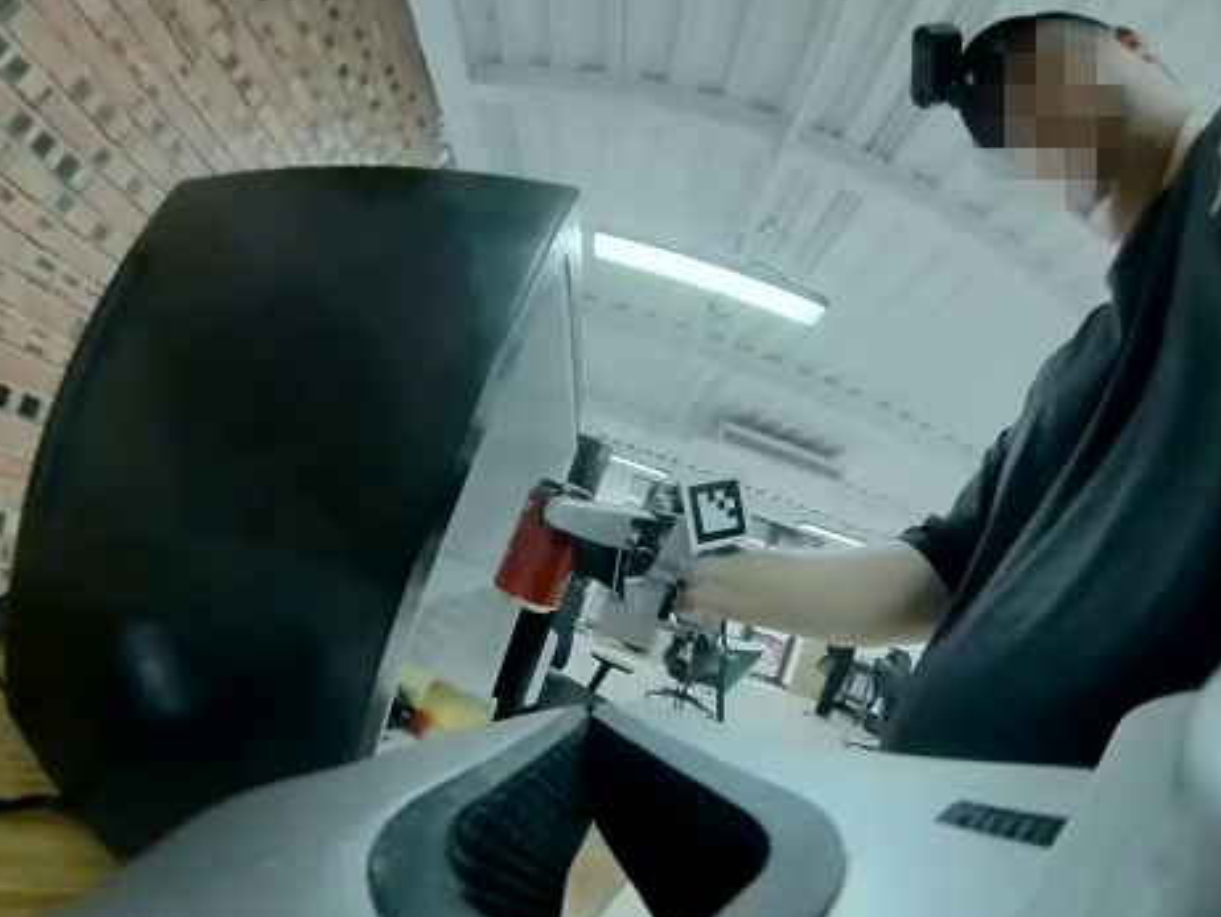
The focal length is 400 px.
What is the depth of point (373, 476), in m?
0.163
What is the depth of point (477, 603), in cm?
53.8
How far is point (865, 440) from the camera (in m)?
3.403
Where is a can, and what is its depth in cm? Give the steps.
Position in the image: (524, 543)
Opposite edges: (510, 538), (573, 565)
Apparent span = √((573 − 510)² + (565 − 538)²) = 69 px
Physical span ≈ 6.7 cm
Distance = focal length × physical span / apparent span = 400 × 6.7 / 69 = 38.8 cm
